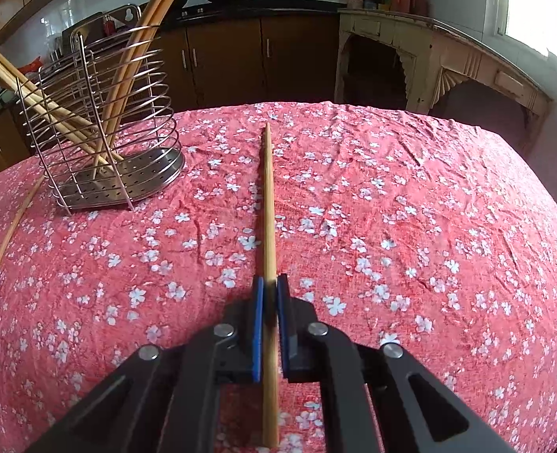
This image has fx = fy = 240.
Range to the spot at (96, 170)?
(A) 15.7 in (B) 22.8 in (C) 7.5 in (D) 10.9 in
C

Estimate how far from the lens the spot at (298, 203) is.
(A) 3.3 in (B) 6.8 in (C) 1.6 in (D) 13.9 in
B

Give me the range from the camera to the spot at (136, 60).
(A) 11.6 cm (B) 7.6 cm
A

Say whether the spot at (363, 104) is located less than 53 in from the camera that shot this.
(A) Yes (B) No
A

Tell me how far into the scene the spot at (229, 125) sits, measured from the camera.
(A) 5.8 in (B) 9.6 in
B

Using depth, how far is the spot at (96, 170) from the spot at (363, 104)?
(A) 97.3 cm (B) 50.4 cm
A

